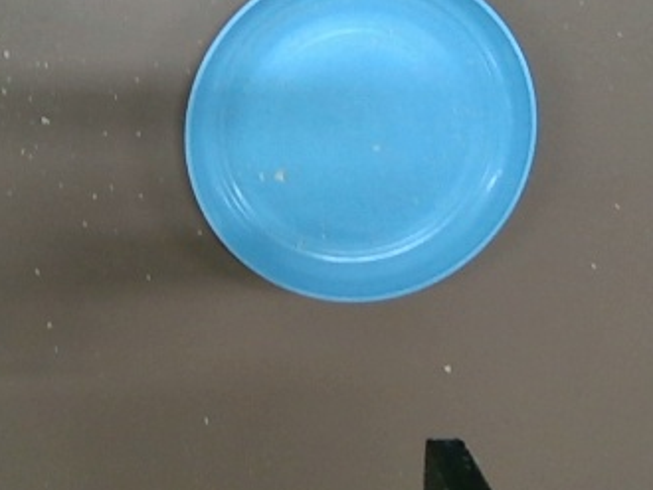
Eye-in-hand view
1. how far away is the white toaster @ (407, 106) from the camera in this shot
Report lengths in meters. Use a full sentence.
There isn't a white toaster in this view.
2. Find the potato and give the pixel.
I can't spot any potato.
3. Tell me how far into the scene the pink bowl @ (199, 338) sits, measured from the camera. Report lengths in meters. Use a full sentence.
I'd need a view that shows the pink bowl, and this one doesn't.
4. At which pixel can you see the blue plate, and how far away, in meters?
(363, 131), 0.446 m
